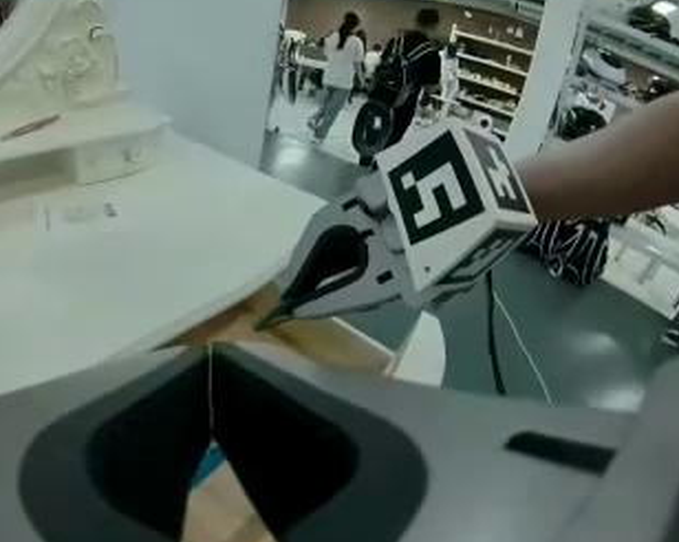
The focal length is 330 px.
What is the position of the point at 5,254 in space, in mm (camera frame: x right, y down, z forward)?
(-365, 6, 255)

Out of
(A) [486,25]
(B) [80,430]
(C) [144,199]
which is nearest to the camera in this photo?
(B) [80,430]

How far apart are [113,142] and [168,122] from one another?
107mm

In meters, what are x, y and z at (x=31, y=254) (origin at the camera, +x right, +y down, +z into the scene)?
(-0.336, 0.002, 0.272)

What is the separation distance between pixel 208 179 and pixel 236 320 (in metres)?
0.236

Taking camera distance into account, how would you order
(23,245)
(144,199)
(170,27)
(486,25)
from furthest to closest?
1. (486,25)
2. (170,27)
3. (144,199)
4. (23,245)

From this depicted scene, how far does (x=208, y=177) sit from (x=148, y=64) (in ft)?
0.898

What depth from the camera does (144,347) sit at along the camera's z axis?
0.892 feet

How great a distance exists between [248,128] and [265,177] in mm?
442

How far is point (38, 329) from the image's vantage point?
226 millimetres

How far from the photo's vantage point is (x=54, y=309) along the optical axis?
9.67 inches

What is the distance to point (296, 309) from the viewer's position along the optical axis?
0.292m

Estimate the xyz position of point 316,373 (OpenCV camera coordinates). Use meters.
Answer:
(-0.005, 0.028, 0.096)

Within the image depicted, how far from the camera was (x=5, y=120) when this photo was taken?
282 mm

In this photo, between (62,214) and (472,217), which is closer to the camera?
(472,217)

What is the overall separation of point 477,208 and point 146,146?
495 millimetres

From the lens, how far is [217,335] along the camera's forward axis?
457 mm

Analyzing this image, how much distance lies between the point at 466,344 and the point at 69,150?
5.153ft

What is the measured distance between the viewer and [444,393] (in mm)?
88

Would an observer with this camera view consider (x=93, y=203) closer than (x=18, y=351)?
No

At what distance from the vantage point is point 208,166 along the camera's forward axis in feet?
1.799

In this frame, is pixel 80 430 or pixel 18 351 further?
pixel 18 351

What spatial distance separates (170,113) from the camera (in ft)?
1.978
